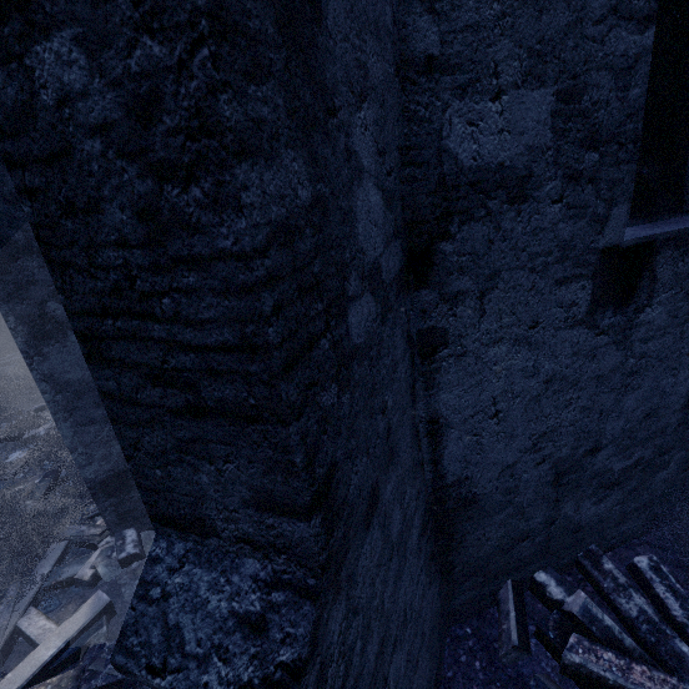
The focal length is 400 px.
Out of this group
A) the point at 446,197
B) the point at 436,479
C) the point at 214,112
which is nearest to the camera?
the point at 214,112

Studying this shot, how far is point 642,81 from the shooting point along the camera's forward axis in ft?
7.19

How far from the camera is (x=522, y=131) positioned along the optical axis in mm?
2063

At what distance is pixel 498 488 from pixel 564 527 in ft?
3.08

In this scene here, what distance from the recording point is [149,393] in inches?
41.1

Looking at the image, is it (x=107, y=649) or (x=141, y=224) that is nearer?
(x=141, y=224)

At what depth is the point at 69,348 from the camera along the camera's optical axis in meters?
3.84

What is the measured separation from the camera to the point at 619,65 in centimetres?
212

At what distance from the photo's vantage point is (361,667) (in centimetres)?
137

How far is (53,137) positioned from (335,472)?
101 cm

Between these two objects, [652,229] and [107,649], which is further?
[107,649]

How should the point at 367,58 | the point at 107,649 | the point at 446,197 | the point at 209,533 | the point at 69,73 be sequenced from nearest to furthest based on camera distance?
the point at 69,73, the point at 209,533, the point at 367,58, the point at 446,197, the point at 107,649

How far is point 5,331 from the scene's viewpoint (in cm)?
1260

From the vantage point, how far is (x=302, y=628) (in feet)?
3.24

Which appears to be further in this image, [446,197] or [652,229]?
[652,229]

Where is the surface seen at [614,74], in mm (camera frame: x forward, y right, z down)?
(2129, 1421, -1411)

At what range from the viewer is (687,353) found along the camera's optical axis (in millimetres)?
2993

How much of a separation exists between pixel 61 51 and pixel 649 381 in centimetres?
367

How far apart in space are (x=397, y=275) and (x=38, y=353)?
363cm

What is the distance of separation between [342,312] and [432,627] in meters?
2.50

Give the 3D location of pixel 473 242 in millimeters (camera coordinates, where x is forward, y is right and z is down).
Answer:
(2160, 699, -542)

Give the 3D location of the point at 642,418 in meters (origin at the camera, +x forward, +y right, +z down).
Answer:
(3.06, 2.36, 0.59)

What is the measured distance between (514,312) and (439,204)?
82cm
